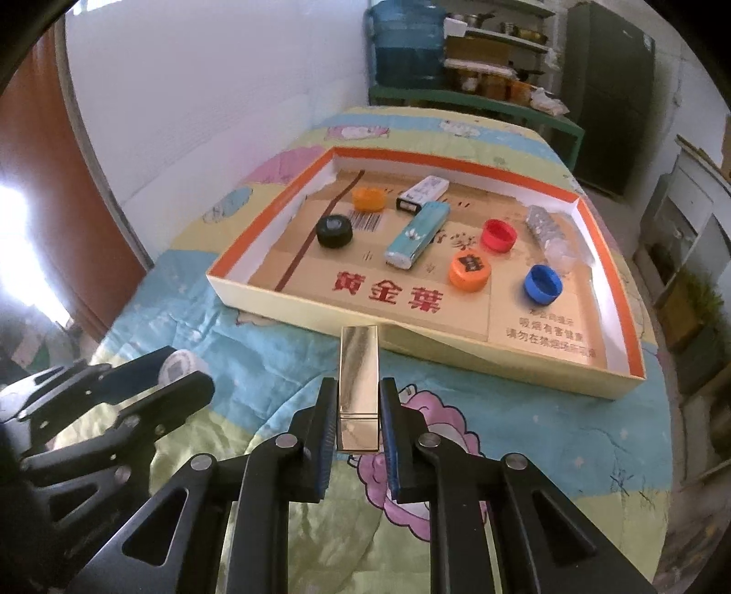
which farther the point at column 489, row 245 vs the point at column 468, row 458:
The point at column 489, row 245.
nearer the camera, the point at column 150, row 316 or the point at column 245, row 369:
The point at column 245, row 369.
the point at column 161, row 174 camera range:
215 mm.
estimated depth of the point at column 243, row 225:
258 mm.
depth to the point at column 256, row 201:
286 mm.
